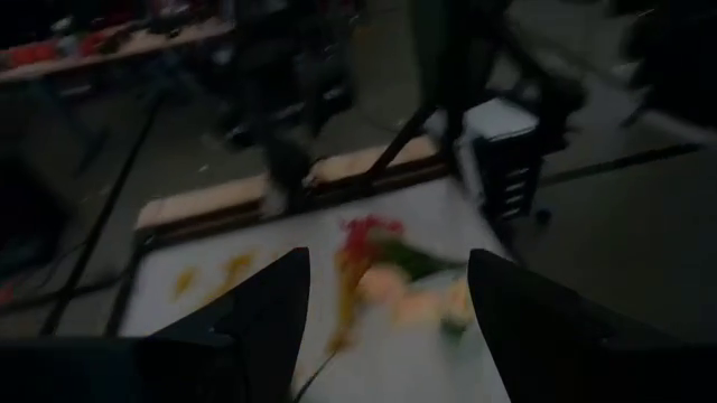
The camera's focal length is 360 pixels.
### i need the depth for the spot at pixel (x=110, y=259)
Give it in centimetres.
about 202.0cm

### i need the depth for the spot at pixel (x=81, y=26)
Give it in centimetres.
about 264.5cm

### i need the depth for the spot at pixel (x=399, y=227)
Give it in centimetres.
about 72.9cm

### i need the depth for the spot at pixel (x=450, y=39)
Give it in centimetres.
about 63.1cm

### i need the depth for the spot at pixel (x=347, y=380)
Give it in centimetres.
about 54.4cm

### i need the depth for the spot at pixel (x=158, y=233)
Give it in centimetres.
about 83.3cm

